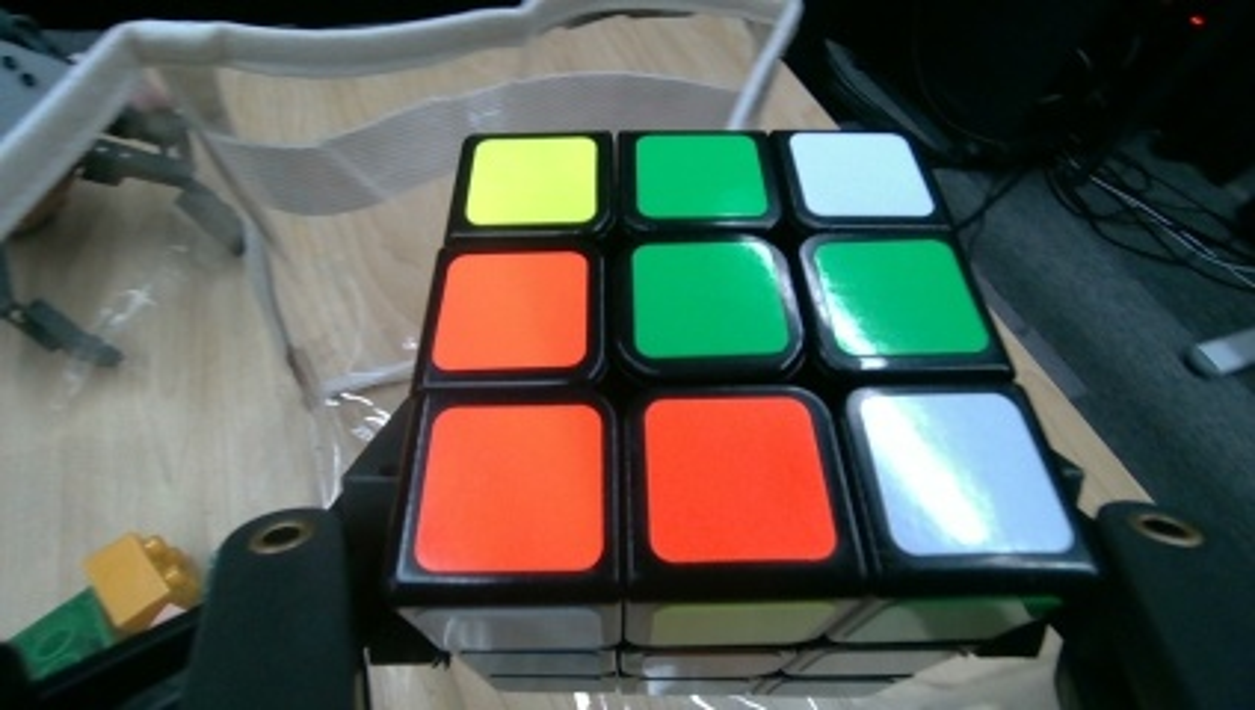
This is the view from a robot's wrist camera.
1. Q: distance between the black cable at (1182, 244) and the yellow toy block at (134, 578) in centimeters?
198.9 centimetres
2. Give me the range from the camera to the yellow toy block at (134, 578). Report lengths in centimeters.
23.9 centimetres
